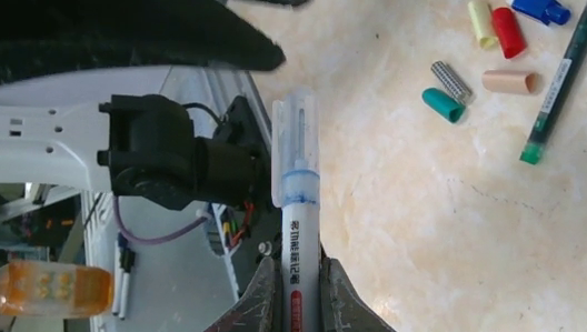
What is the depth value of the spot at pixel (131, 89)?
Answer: about 73.6 cm
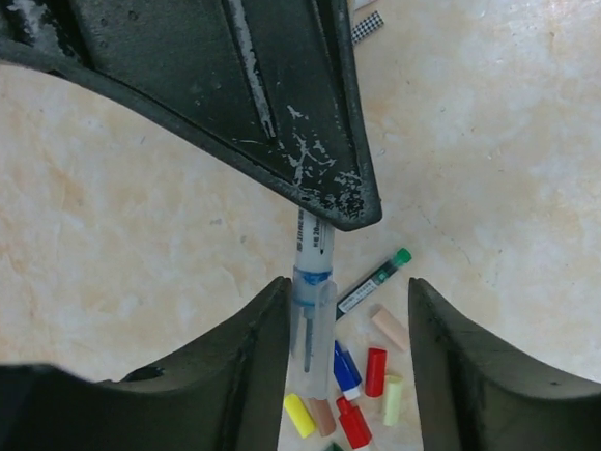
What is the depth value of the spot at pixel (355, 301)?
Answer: about 29.3 cm
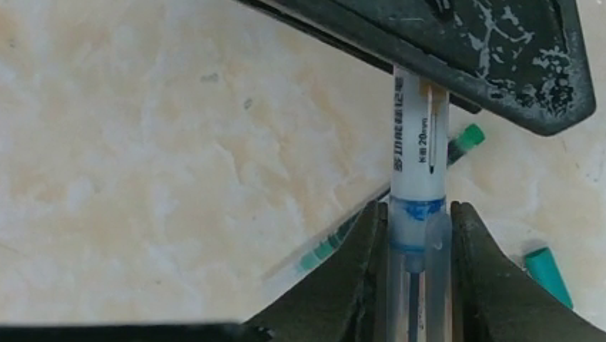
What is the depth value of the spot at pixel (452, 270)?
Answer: about 11.6 cm
